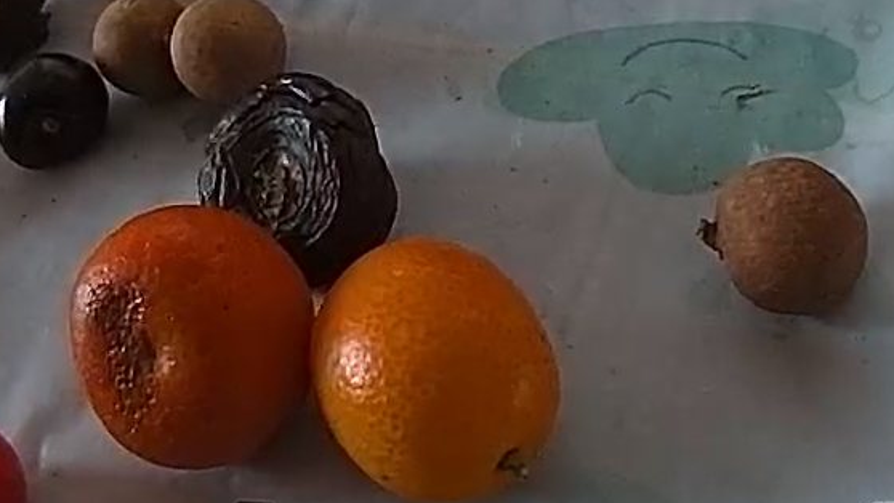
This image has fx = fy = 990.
Q: With respect to the dark plum near 52,108, what is the relative position of the brown longan near 793,236 along the camera's left/right, up/down and forward/back axes?
A: 14.5 cm to the right, then 2.9 cm down, then 4.1 cm back
Q: Is the brown longan too wide for a parallel gripper with a 4.1 cm stroke?
A: No
